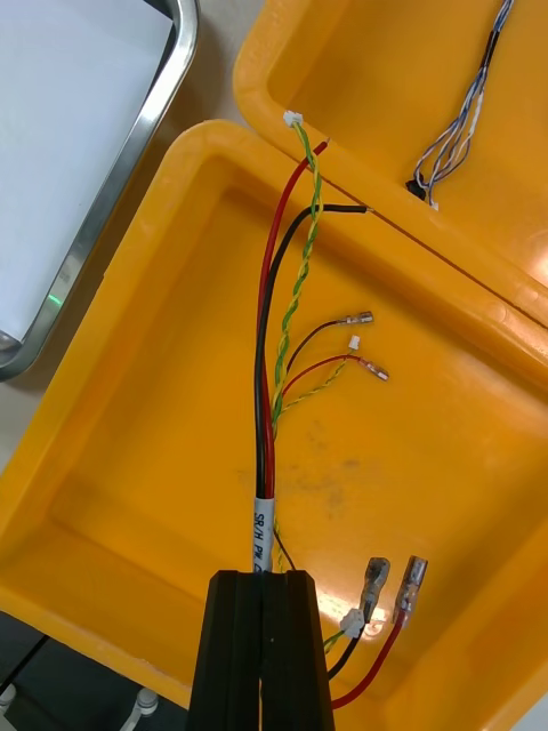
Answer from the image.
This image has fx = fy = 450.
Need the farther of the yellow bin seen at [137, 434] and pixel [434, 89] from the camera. yellow bin seen at [137, 434]
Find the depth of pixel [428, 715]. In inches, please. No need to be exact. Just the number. 12
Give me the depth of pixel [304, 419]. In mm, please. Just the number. 301
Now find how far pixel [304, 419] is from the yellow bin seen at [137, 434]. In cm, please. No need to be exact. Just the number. 11
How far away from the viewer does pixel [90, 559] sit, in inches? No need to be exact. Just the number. 13
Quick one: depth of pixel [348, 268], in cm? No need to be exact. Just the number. 28
